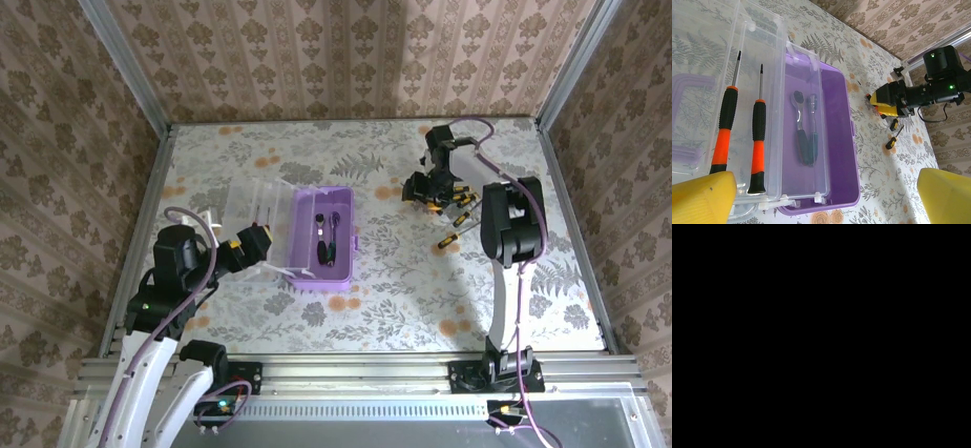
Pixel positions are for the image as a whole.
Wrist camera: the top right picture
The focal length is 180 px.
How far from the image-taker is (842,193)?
12.97 inches

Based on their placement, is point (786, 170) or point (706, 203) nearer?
point (706, 203)

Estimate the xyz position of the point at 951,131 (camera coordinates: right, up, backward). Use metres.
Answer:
(0.534, -0.081, -0.748)

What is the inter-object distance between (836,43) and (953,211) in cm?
55.9

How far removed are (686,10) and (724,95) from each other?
9.46 inches

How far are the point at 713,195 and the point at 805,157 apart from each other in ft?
0.866

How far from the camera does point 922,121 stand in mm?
774

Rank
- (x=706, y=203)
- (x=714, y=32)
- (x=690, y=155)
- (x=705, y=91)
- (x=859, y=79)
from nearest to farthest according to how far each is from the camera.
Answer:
(x=706, y=203), (x=690, y=155), (x=705, y=91), (x=714, y=32), (x=859, y=79)

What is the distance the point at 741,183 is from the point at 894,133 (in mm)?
479

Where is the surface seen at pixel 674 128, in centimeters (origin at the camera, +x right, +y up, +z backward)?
(-19.6, -2.2, -23.7)

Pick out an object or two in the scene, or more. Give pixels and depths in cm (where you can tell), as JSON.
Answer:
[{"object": "ratchet wrench", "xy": [799, 123], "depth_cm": 35.8}, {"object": "clear lid", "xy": [761, 56]}]

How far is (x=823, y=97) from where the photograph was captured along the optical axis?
0.437m

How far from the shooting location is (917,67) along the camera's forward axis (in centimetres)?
91.7

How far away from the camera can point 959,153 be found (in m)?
0.712

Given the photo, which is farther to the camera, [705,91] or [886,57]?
[886,57]

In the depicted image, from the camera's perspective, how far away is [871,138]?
0.505 metres

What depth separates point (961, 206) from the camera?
2.56 inches

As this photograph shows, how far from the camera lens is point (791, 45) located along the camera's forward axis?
0.299 meters
